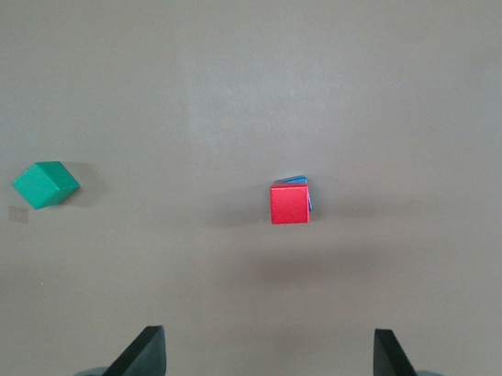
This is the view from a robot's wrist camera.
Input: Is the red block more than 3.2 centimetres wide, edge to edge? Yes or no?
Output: Yes
